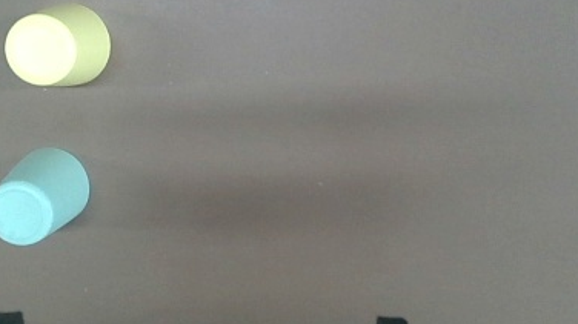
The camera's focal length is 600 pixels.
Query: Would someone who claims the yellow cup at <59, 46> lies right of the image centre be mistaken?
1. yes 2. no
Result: 1
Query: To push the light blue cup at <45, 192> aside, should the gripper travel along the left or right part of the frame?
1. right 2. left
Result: 2
